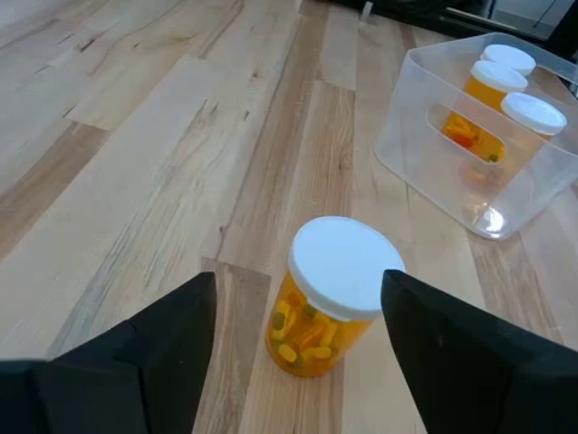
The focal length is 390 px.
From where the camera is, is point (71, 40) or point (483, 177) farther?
point (71, 40)

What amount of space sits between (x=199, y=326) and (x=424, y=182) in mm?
260

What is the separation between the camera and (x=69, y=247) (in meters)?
0.203

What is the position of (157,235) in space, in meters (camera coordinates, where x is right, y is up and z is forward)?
(-0.077, -0.011, 0.223)

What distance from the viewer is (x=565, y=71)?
0.377 m

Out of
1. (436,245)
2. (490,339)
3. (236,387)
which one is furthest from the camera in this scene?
(436,245)

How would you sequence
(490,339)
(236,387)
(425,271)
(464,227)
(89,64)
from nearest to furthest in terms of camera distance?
(490,339) < (236,387) < (425,271) < (464,227) < (89,64)

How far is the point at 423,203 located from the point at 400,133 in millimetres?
57

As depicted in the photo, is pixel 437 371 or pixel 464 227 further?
pixel 464 227

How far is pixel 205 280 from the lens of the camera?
0.099 m

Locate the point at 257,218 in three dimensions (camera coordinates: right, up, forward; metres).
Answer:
(-0.021, -0.001, 0.253)

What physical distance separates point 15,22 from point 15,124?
0.538 feet

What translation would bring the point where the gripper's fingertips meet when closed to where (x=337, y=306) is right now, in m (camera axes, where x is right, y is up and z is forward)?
(0.013, -0.012, 0.031)

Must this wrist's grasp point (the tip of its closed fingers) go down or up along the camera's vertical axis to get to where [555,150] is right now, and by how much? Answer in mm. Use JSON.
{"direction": "up", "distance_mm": 60}

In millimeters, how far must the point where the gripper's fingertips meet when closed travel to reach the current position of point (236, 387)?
93

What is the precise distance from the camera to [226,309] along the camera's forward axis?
203 mm

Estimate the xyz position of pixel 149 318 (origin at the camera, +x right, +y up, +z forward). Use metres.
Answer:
(-0.027, -0.020, 0.075)

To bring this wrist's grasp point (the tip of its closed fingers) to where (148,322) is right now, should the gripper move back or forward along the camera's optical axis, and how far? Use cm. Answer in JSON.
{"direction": "back", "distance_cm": 3.7}

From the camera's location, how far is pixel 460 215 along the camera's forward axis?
0.298 m

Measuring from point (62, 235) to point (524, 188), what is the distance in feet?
0.942

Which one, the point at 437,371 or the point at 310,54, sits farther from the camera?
the point at 310,54

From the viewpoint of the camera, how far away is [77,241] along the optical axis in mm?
207

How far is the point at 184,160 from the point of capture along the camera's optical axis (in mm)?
274

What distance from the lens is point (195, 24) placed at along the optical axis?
43.8 cm

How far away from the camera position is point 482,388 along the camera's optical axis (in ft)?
0.213

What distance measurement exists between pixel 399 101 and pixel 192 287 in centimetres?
25.2

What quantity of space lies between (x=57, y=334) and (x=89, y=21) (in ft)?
1.134
